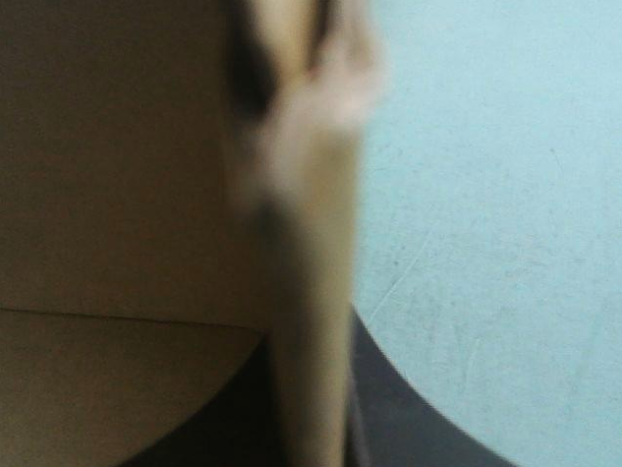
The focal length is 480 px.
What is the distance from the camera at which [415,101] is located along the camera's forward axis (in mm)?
267

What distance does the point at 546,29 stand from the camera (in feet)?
0.978

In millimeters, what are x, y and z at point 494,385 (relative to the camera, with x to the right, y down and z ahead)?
(72, 59, 195)

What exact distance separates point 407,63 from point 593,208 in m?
0.127

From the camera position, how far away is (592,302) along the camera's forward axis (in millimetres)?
212

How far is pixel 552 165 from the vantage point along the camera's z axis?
0.247 meters

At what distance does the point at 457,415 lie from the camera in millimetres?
189

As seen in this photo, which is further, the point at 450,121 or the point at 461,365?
the point at 450,121

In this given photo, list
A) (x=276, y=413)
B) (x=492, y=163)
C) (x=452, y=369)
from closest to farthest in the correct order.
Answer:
(x=276, y=413) < (x=452, y=369) < (x=492, y=163)

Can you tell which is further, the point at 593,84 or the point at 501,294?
the point at 593,84

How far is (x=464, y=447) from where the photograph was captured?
0.217ft

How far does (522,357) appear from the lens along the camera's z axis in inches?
7.88

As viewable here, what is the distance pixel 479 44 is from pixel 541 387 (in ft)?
0.655

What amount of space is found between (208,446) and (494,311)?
0.171 meters

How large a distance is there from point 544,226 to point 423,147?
7.0cm

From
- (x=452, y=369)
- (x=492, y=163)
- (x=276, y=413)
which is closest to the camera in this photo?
(x=276, y=413)

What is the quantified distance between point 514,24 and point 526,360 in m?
0.212

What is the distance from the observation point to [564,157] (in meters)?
0.250

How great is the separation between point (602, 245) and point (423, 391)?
111 millimetres

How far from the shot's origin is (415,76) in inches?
10.91

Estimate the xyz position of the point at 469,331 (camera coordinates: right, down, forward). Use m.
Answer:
(0.066, 0.041, 0.205)

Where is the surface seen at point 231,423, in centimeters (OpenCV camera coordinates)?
(-1.1, 2.7, 7.1)

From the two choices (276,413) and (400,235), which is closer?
(276,413)
